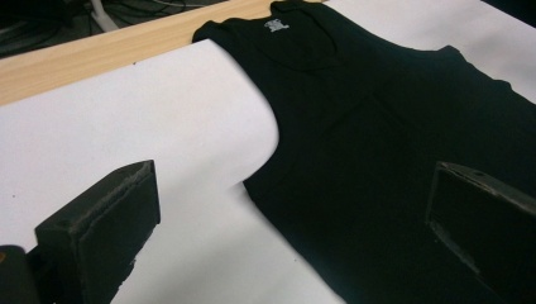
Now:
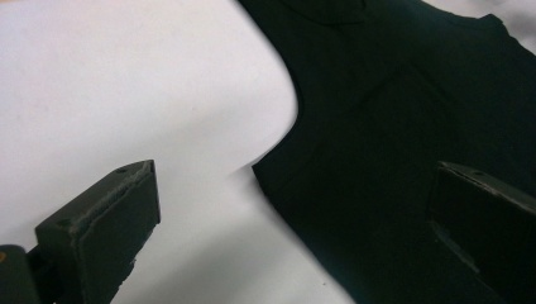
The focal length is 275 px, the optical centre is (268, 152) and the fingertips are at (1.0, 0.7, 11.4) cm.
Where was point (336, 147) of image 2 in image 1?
[307, 165]
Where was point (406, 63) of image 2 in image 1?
[368, 96]
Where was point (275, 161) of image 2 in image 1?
[260, 178]
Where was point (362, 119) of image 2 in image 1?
[328, 143]
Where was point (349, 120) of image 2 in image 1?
[318, 145]
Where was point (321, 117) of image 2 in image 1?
[296, 143]
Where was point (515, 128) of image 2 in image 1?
[460, 141]
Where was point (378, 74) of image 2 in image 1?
[344, 106]
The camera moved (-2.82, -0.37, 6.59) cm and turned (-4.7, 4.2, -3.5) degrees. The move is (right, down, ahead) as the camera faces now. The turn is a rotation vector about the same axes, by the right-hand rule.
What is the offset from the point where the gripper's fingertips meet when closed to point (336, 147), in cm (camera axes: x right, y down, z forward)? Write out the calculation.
Same point in image 1: (307, 165)
Lens distortion: small
Without the rotation = (307, 165) rotated by (4.7, -4.2, 3.5) degrees = (286, 144)
Shift in x = 286 - 336 = -50 px
Pixels from centre = 286 - 268 = 18 px
Depth = (focal length * move right - pixels from centre * move ahead) / shift = (275 * (-2.82) - 18 * 6.59) / (-50) = (-775.5 - 118.62) / (-50) = -894.12 / (-50) = 17.9 cm
Right of the camera = (x - centre x) * depth / focal length = (336 - 268) * 17.9 / 275 = 4.4 cm
Down from the camera = (y - centre y) * depth / focal length = (147 - 152) * 17.9 / 275 = -0.3 cm
Offset = (right, down, depth) - fingertips = (4.4, -0.3, 17.9) - (1.0, 0.7, 11.4) = (3.4, -1.0, 6.5) cm
Between the fingers? no
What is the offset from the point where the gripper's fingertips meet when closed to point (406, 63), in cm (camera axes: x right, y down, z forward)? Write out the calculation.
Same point in image 1: (368, 96)
Lens distortion: small
Without the rotation = (368, 96) rotated by (4.7, -4.2, 3.5) degrees = (351, 79)
Shift in x = 351 - 406 = -55 px
Pixels from centre = 351 - 268 = 83 px
Depth = (focal length * move right - pixels from centre * move ahead) / shift = (275 * (-2.82) - 83 * 6.59) / (-55) = (-775.5 - 546.97) / (-55) = -1322.47 / (-55) = 24.0 cm
Right of the camera ~ 12.2 cm
Down from the camera ~ -7.8 cm
Offset = (right, down, depth) - fingertips = (12.2, -7.8, 24.0) - (1.0, 0.7, 11.4) = (11.2, -8.5, 12.6) cm
Between the fingers? no
